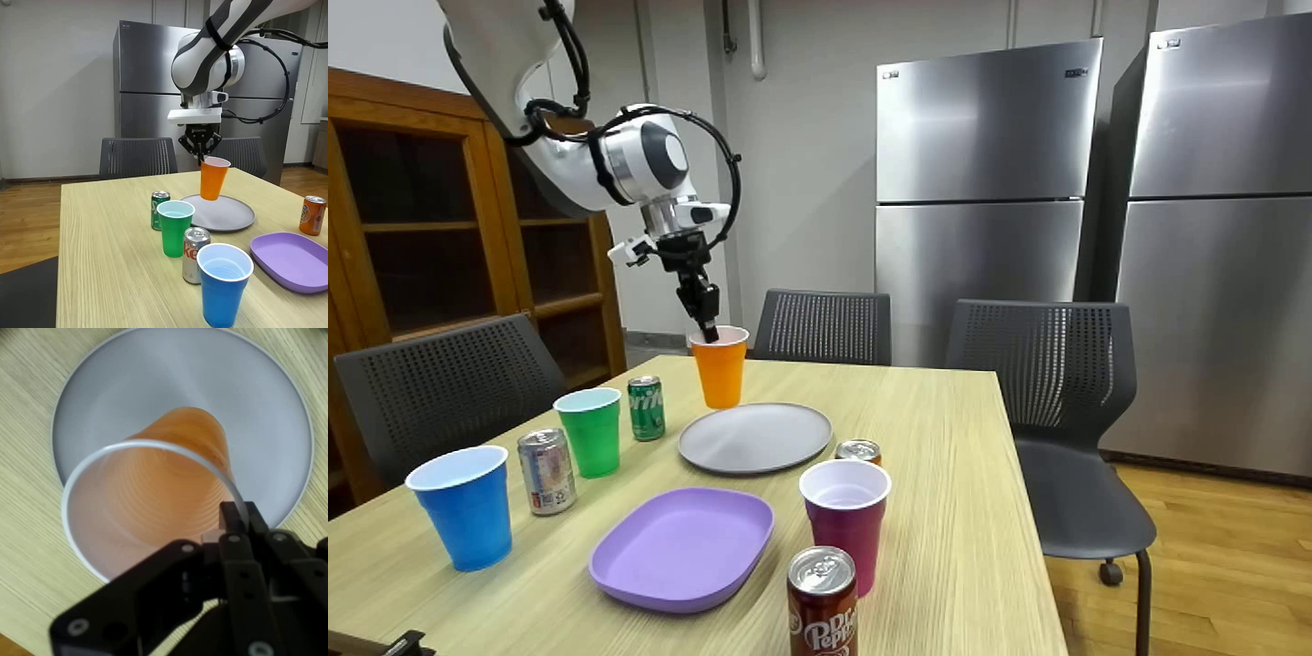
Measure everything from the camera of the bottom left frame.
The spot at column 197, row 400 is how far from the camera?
317mm
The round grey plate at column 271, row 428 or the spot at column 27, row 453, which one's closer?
the round grey plate at column 271, row 428
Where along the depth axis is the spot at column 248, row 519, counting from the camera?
145mm
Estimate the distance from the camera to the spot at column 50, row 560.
453mm
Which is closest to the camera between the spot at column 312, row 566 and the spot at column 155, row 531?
the spot at column 312, row 566
